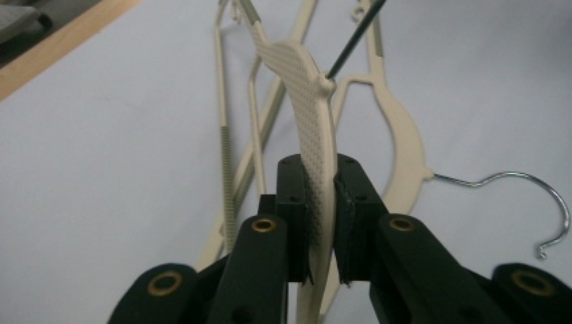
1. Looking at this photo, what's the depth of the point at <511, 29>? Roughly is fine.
The camera is 9 inches from the point at <511, 29>.
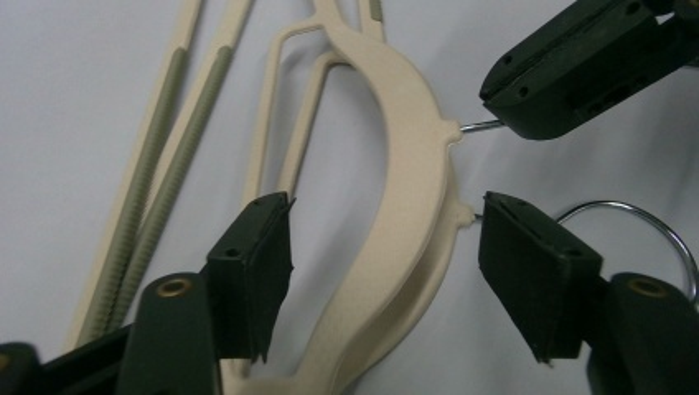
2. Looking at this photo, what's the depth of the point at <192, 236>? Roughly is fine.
The camera is 5 inches from the point at <192, 236>.
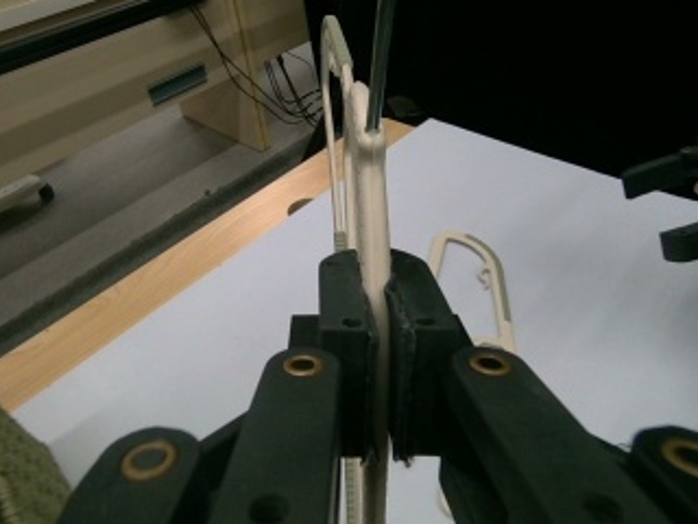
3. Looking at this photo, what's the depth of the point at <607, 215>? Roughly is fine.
The camera is 21 inches from the point at <607, 215>.
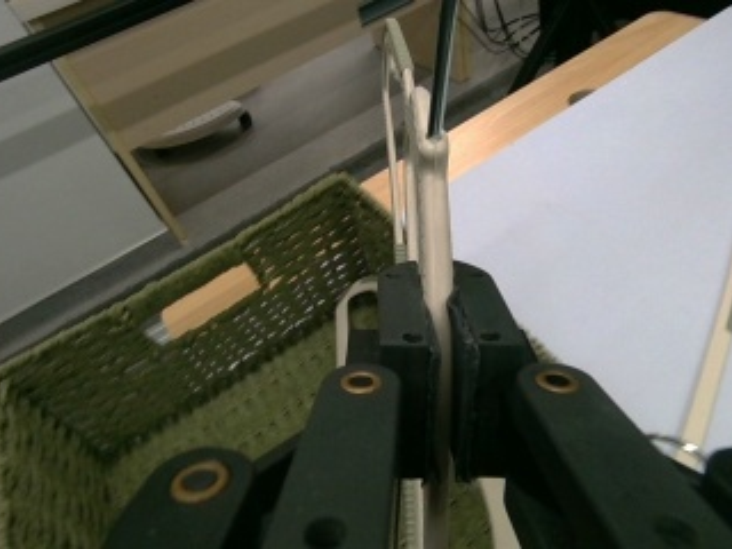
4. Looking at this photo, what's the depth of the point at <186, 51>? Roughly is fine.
The camera is 50 inches from the point at <186, 51>.
